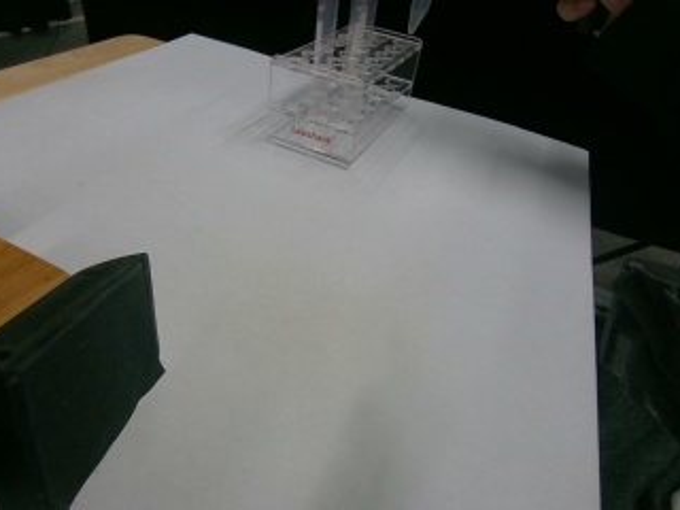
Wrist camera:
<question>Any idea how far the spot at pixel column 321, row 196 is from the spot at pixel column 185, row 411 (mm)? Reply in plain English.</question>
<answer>Around 195 mm, point to point.</answer>
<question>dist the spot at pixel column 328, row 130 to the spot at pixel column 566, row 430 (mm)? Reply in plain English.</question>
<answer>Best guess: 303 mm.</answer>
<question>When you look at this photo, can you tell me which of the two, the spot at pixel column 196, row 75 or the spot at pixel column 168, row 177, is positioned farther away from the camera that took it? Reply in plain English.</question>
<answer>Probably the spot at pixel column 196, row 75.</answer>
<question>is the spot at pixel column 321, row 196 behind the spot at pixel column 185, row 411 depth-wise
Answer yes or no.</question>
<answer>yes</answer>
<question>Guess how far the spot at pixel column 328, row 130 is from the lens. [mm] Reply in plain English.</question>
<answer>About 419 mm.</answer>
